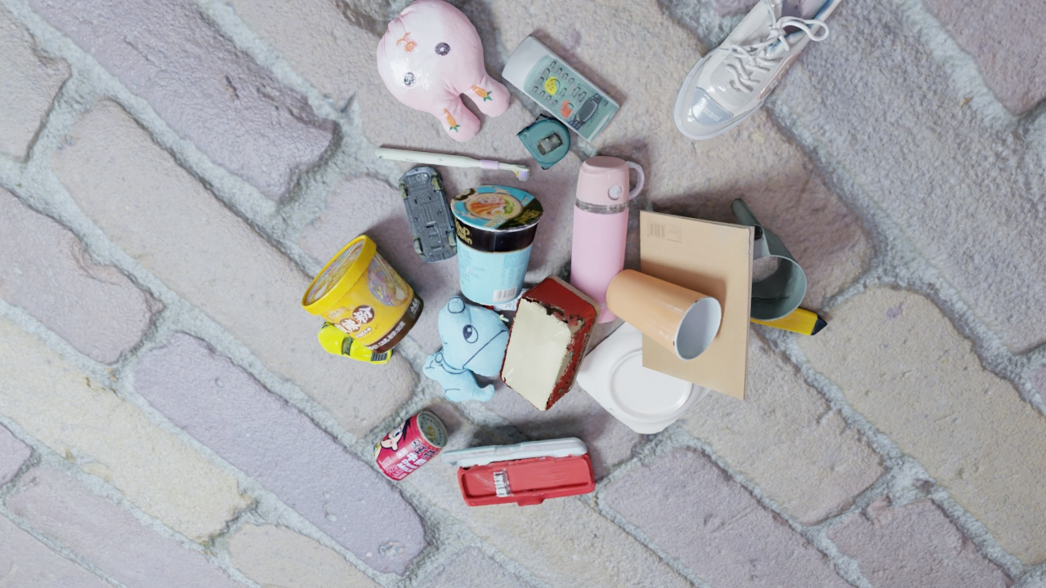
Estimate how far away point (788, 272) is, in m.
0.847
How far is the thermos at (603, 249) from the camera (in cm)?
91.9
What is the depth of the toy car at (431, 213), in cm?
93.3
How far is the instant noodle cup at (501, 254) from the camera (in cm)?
91.5
